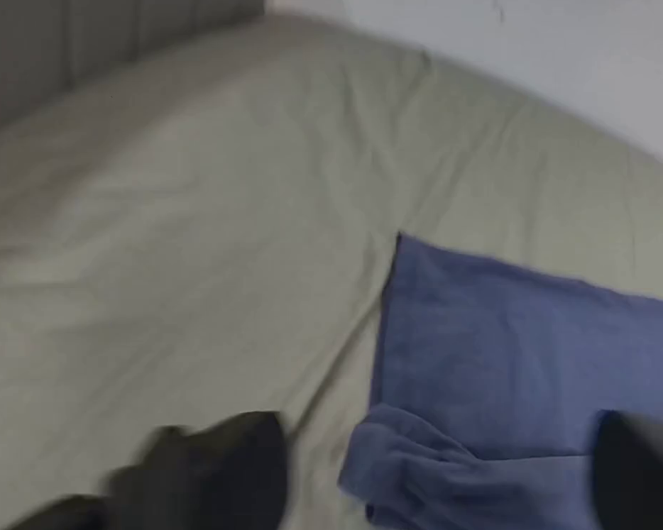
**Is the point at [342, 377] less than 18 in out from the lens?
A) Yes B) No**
A

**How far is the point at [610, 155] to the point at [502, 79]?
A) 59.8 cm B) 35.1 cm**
B

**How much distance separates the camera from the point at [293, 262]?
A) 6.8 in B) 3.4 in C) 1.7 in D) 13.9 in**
D

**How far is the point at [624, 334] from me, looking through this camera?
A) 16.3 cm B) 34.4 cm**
B

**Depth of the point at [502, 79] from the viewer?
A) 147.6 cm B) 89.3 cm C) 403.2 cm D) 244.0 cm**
B

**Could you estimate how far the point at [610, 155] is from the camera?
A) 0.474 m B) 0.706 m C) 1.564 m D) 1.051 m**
B

